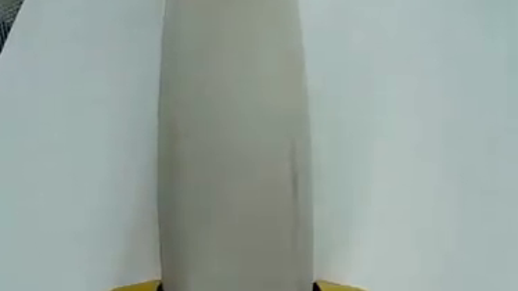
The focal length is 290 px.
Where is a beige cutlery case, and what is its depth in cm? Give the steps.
Location: (234, 178)
Edge pixels: (159, 189), (310, 186)
Size in pixels = sqrt((310 - 159)^2 + (189 - 186)^2) = 151 px
Actual size: about 5.6 cm
Distance from the camera = focal length * actual size / size in pixels = 290 * 5.6 / 151 = 10.8 cm
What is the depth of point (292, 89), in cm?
10.6
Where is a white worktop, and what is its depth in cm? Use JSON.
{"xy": [439, 108], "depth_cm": 13.2}
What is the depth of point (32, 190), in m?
0.139
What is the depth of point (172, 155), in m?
0.105
